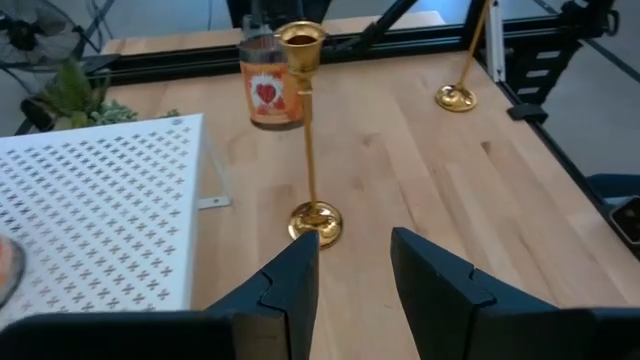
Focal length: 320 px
Query: To grab the gold stemmed holder seen at x=316, y=216, do I steer left or right?
Result: left
Query: Forward distance along the gripper's pointing direction, fingertips to the gold stemmed holder seen at x=316, y=216?
Result: 0.245 m
